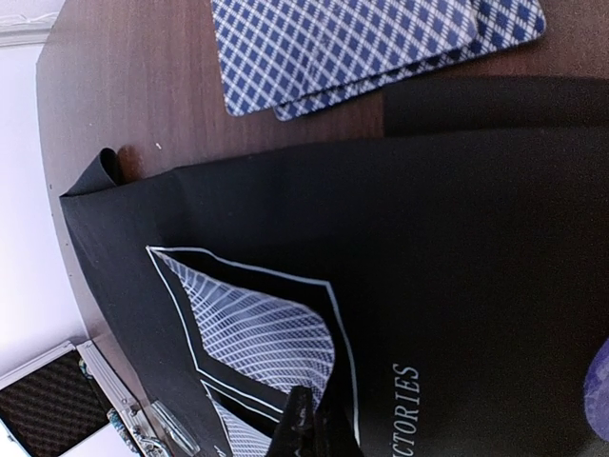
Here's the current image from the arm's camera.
far object the surface at (137, 428) vs the surface at (120, 419) ... surface at (120, 419)
depth of the surface at (219, 77) (cm) ... 9.0
deeper object, the surface at (225, 174) vs the surface at (107, 311) ... surface at (107, 311)
lens-to-surface at (396, 402) distance (cm) ... 7.5
the surface at (200, 327) observed depth (cm) ... 13.2
